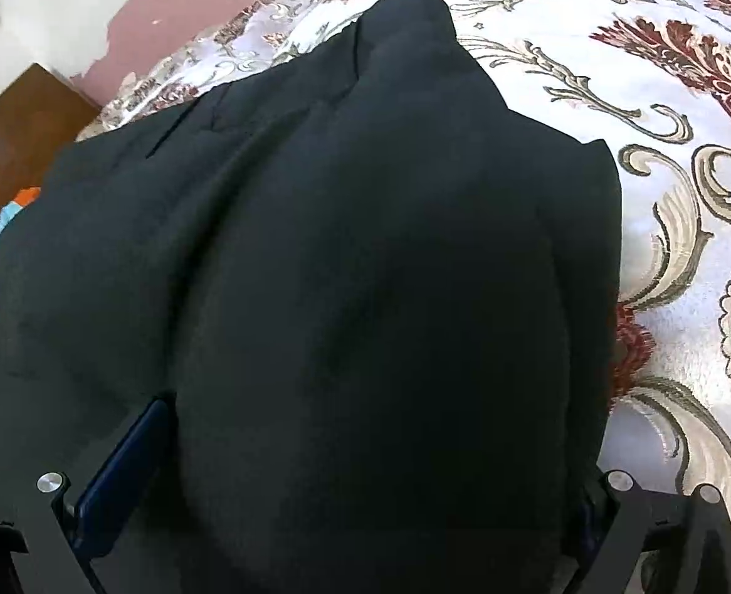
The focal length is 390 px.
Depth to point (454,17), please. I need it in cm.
Approx. 18.3 centimeters
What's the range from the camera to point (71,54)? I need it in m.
Approx. 0.960 meters
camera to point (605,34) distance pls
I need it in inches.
Approx. 5.8 inches
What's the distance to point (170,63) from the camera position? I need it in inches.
Approx. 32.2 inches
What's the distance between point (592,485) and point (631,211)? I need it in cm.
Approx. 8.0 centimeters
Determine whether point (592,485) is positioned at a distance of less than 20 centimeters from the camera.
Yes
